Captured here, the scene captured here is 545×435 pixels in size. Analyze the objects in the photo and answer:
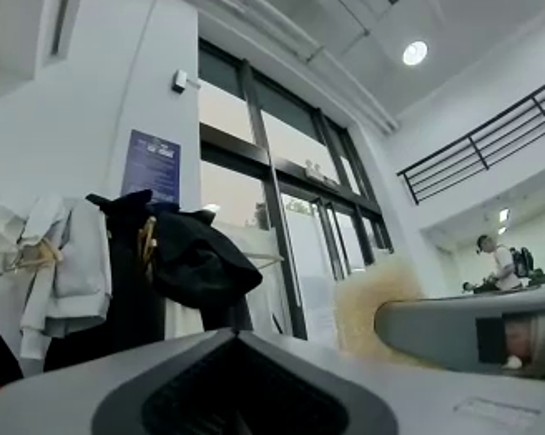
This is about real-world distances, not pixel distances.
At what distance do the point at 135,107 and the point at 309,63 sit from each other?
3.740 metres

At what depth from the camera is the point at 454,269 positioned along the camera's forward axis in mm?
5529

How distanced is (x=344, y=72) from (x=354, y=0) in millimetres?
1288

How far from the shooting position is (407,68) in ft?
15.905

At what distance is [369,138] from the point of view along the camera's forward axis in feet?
17.041

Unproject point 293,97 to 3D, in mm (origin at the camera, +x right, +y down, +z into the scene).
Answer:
(414, -2147, 4237)

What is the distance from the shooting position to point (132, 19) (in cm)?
161.8

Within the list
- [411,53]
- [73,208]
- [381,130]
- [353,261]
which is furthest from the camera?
[381,130]

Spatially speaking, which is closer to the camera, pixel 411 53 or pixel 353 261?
pixel 353 261

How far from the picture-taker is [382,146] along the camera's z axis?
18.865ft

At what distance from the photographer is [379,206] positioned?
450.5 cm

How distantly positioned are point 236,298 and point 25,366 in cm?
78.5

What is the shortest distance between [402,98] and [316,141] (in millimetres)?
3419

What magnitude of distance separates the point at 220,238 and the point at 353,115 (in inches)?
201.95

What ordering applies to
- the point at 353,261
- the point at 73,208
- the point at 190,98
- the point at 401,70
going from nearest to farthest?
the point at 73,208 → the point at 190,98 → the point at 353,261 → the point at 401,70

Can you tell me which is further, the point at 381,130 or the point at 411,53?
the point at 381,130

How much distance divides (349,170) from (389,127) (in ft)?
8.425

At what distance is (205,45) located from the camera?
2.985 metres

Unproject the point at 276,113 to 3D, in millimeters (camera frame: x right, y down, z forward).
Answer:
(87, -1517, 3509)

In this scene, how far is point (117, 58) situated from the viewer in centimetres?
133.6

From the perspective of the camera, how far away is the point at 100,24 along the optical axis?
134.5 cm

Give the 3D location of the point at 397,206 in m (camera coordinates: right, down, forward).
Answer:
(2.317, -0.187, 4.488)
